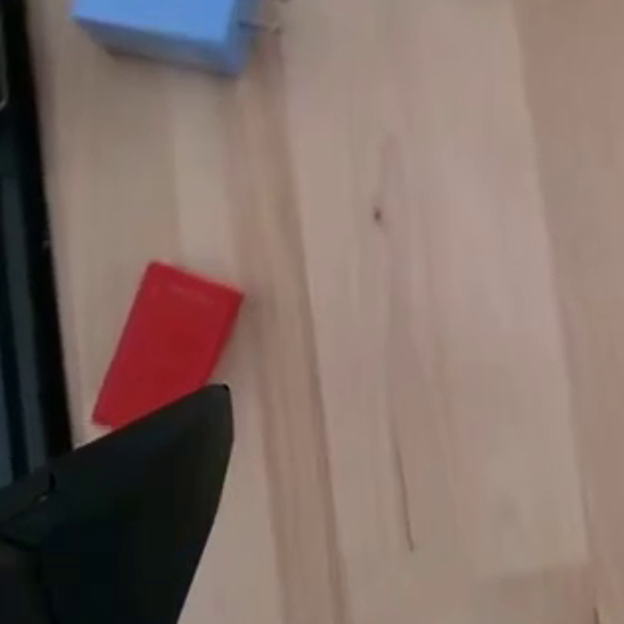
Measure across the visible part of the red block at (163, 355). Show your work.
Actual span ~ 3.4 cm
Endpoints: (121, 339), (211, 373)
Span in the image = sqrt((211 - 121)**2 + (373 - 339)**2) = 96 px
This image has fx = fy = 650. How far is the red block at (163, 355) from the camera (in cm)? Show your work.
Depth = focal length * actual span / span in the image = 650 * 3.4 / 96 = 23.0 cm
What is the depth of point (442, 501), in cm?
24.6
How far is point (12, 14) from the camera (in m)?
0.247
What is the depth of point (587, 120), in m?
0.252
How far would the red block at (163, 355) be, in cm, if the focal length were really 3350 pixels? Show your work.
Depth = focal length * actual span / span in the image = 3350 * 3.4 / 96 = 118.6 cm
